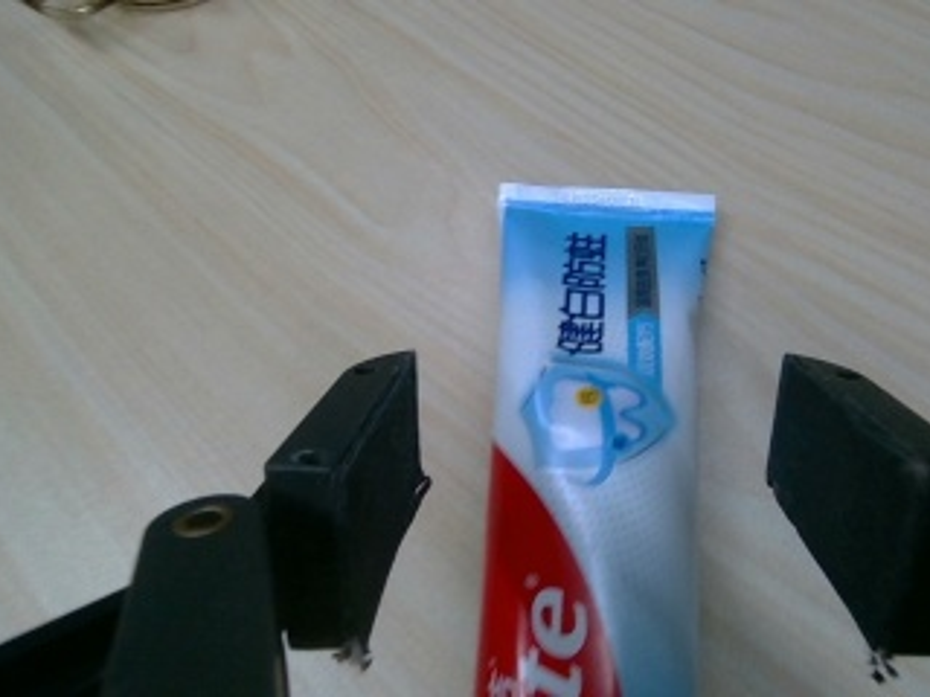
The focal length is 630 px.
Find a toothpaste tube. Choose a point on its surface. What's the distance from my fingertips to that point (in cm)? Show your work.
Where the fingertips would meet: at (583, 385), depth ≈ 11.2 cm
Toothpaste tube: at (588, 631), depth ≈ 10.8 cm
Ahead = object depth - fingertip depth = 10.8 - 11.2 = -0.4 cm
Right of the fingertips ≈ 0.1 cm
Down from the fingertips ≈ 4.2 cm
Straight-line distance = √(ahead² + right² + down²) = √((-0.4)² + 0.1² + 4.2²) = 4.2 cm
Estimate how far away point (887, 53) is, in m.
0.203
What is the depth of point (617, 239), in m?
0.160
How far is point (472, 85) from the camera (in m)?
0.209
